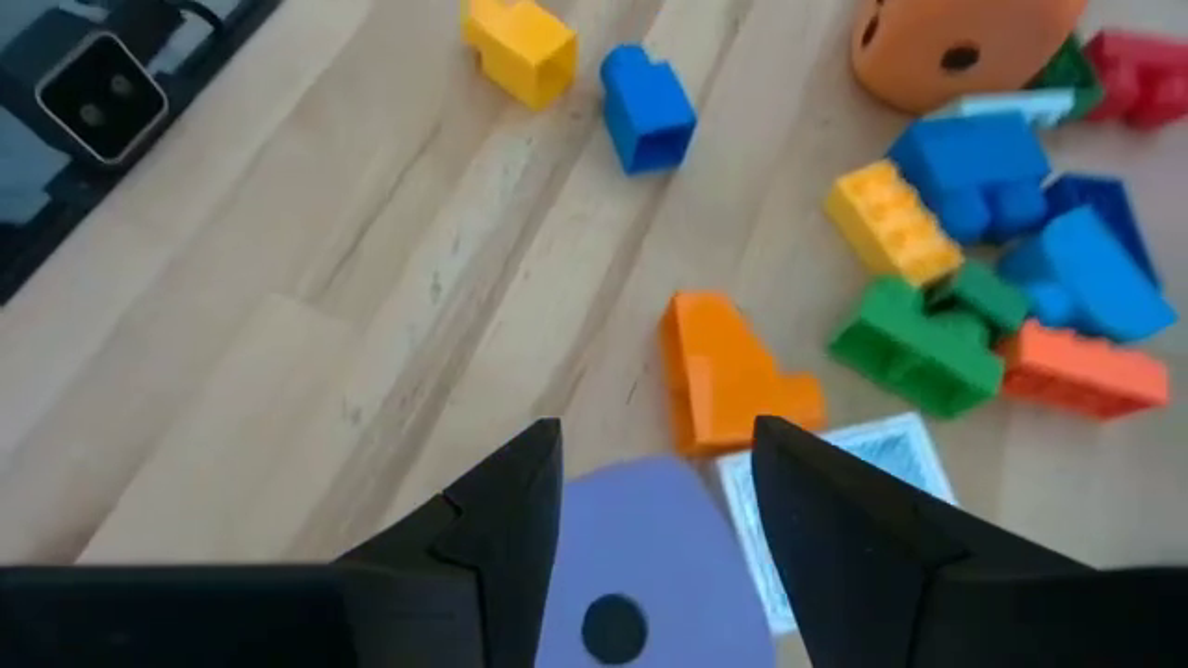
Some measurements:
Can I get the width of the green brick near 917,351? Use a full sentence.
Answer: For the green brick near 917,351, the width is 42 millimeters.
Tell me the actual length of the green brick near 917,351. Use a full sentence.
Answer: Measured along its longest side, the green brick near 917,351 is about 63 millimeters.
how far away is the purple die near 654,600 from the camera in this shot
Use a full sentence.
Answer: The purple die near 654,600 lies at roughly 159 millimeters from the camera.
